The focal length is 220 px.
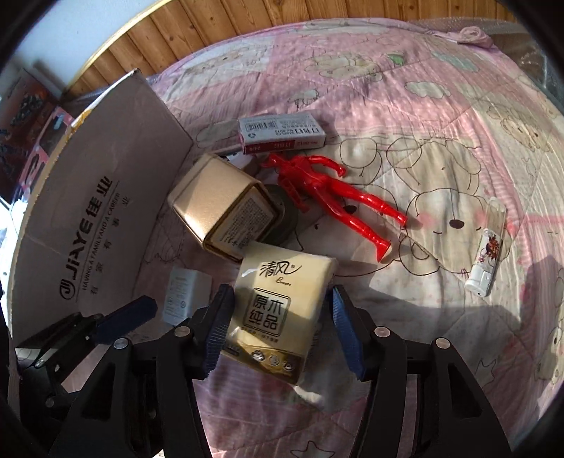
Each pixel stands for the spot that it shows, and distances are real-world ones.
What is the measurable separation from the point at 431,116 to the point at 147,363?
286 mm

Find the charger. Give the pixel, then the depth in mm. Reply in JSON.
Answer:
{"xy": [183, 296], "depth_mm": 136}

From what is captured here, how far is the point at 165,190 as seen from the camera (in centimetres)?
20.6

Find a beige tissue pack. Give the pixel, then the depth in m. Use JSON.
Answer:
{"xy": [279, 299], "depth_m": 0.112}

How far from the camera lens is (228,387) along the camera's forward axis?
0.393ft

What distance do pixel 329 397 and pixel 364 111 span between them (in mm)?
242

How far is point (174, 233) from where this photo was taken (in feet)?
0.603

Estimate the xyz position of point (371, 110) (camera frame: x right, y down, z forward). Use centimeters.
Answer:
(9.3, -12.4, 18.0)

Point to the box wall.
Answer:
(88, 211)

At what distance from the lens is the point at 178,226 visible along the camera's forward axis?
7.30 inches

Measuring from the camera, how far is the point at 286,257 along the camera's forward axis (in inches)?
4.70

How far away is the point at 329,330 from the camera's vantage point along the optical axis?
4.76 inches

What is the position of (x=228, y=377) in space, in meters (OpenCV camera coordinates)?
(-0.035, 0.099, 0.123)

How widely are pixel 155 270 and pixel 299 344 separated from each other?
14.5 cm

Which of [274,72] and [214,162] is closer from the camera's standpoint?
[214,162]

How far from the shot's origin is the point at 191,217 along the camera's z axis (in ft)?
0.380

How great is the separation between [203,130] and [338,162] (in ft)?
0.571

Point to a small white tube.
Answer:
(486,261)

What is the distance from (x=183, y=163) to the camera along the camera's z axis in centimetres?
22.1

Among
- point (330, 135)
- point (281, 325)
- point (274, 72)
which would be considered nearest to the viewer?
point (281, 325)

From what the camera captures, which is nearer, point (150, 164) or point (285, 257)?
point (285, 257)

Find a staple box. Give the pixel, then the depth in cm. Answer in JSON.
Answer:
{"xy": [282, 132], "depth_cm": 16.2}
